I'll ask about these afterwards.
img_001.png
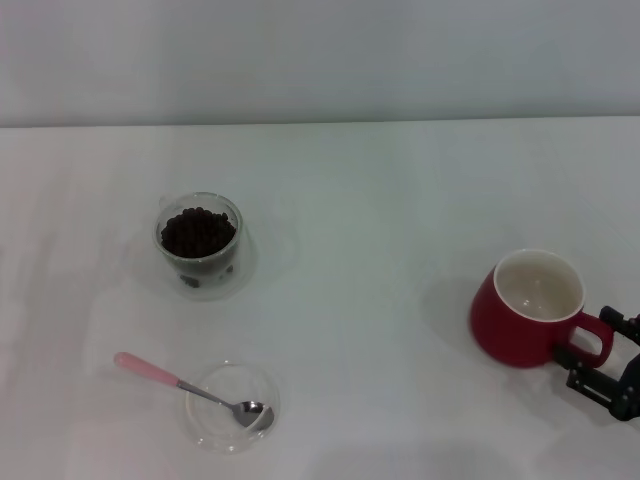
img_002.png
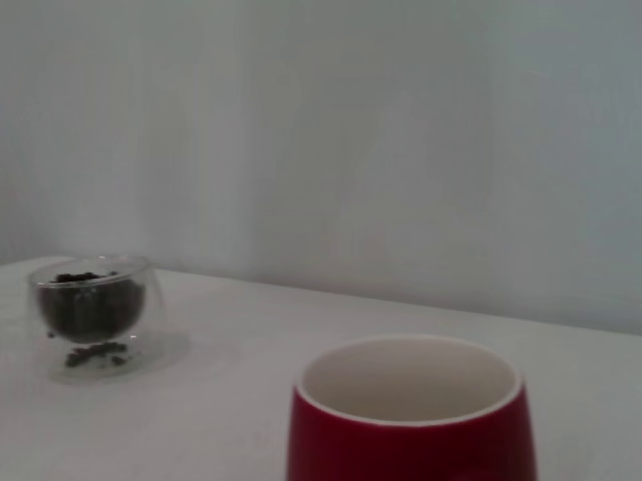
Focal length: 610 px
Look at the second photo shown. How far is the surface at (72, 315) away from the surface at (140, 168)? 0.338 m
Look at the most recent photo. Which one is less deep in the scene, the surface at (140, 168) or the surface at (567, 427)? the surface at (567, 427)
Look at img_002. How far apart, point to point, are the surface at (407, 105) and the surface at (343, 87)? 0.066 m
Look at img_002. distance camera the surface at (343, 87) 0.568 m
